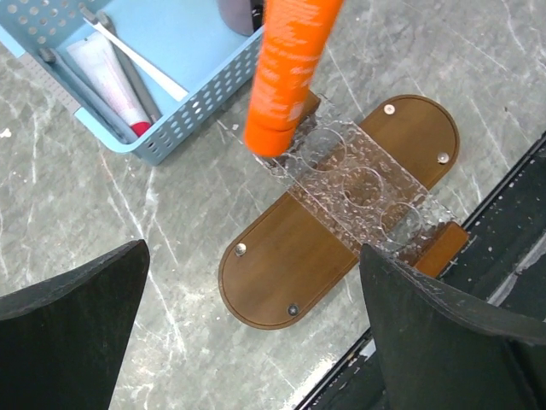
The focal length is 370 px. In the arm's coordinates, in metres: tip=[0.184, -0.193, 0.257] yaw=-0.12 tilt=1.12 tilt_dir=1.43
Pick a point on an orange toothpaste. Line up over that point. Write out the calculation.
Orange toothpaste: at (299, 19)
Going straight down, the gripper lands at: (255, 275)
Error right in the image ≈ 0.019 m
Error up in the image ≈ 0.097 m
Image right, in the arm's axes = (cos(yaw), sin(yaw)) = (cos(-0.12), sin(-0.12)) = (0.993, -0.120)
Image up, in the arm's axes = (-sin(yaw), cos(yaw)) = (0.120, 0.993)
Move = error right · image right + error up · image up = 0.019 · (0.993, -0.120) + 0.097 · (0.120, 0.993) = (0.031, 0.094) m
New position = tip + move = (0.184, -0.193) + (0.031, 0.094) = (0.215, -0.099) m
Distance to move = √(0.031² + 0.094²) = 0.099 m
Lined up before moving (within 0.02 m)? 0.099 ≥ 0.02, so no
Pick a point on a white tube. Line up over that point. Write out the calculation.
White tube: at (91, 51)
Going straight down, the gripper lands at: (255, 275)
Error right in the image ≈ -0.190 m
Error up in the image ≈ 0.250 m
Image right, in the arm's axes = (cos(yaw), sin(yaw)) = (cos(-0.12), sin(-0.12)) = (0.993, -0.120)
Image up, in the arm's axes = (-sin(yaw), cos(yaw)) = (0.120, 0.993)
Move = error right · image right + error up · image up = -0.190 · (0.993, -0.120) + 0.250 · (0.120, 0.993) = (-0.159, 0.271) m
New position = tip + move = (0.184, -0.193) + (-0.159, 0.271) = (0.025, 0.078) m
Distance to move = √((-0.159)² + 0.271²) = 0.314 m
Lined up before moving (within 0.02 m)? 0.314 ≥ 0.02, so no
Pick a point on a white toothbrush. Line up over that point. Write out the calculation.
White toothbrush: at (164, 83)
Going straight down, the gripper lands at: (255, 275)
Error right in the image ≈ -0.106 m
Error up in the image ≈ 0.215 m
Image right, in the arm's axes = (cos(yaw), sin(yaw)) = (cos(-0.12), sin(-0.12)) = (0.993, -0.120)
Image up, in the arm's axes = (-sin(yaw), cos(yaw)) = (0.120, 0.993)
Move = error right · image right + error up · image up = -0.106 · (0.993, -0.120) + 0.215 · (0.120, 0.993) = (-0.079, 0.226) m
New position = tip + move = (0.184, -0.193) + (-0.079, 0.226) = (0.105, 0.033) m
Distance to move = √((-0.079)² + 0.226²) = 0.239 m
Lined up before moving (within 0.02 m)? 0.239 ≥ 0.02, so no
